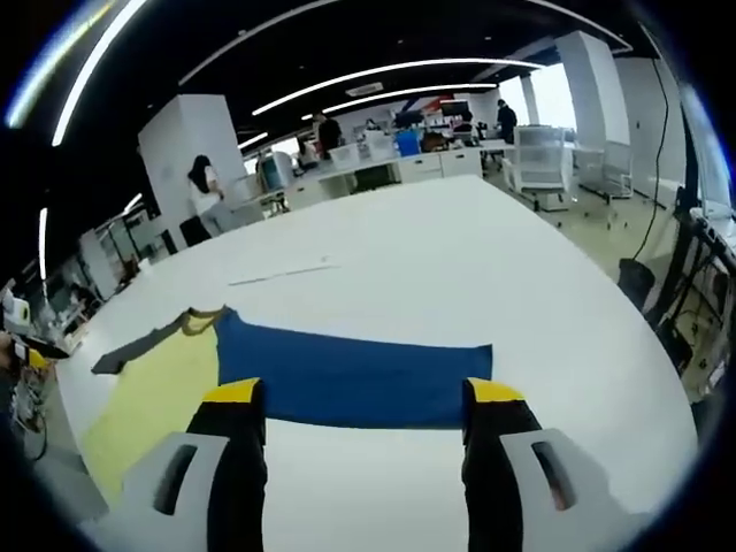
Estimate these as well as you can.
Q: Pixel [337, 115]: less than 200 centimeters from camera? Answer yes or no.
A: no
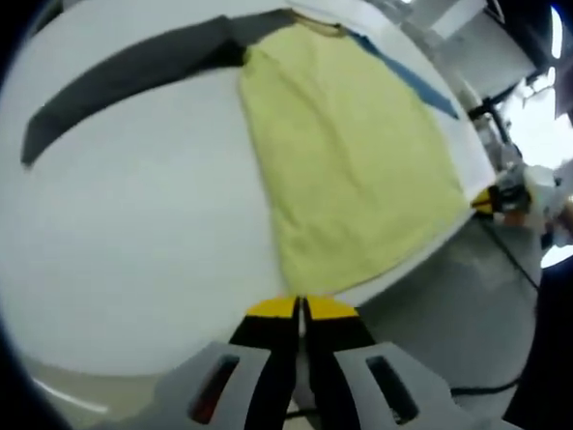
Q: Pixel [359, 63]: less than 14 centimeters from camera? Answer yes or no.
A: no
